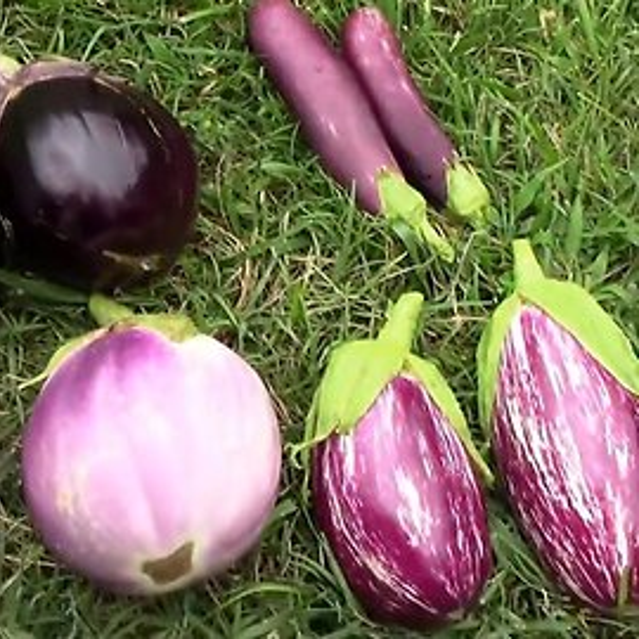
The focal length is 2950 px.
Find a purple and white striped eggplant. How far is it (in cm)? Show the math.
Location: (398, 479)
Endpoints: (394, 304), (427, 628)
Apparent size = √((427 - 394)² + (628 - 304)²) = 326 px
True size ≈ 15.4 cm
Distance from the camera = focal length × true size / apparent size = 2950 × 15.4 / 326 = 139.4 cm
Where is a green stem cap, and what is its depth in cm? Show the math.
Location: (410, 211)
Endpoints: (379, 176), (450, 261)
Apparent size = √((450 - 379)² + (261 - 176)²) = 111 px
True size ≈ 5.6 cm
Distance from the camera = focal length × true size / apparent size = 2950 × 5.6 / 111 = 148.8 cm
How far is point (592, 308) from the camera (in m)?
1.44
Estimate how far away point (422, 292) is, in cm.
149.3
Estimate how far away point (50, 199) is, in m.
1.40
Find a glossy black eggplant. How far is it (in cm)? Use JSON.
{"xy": [86, 171], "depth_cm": 139.7}
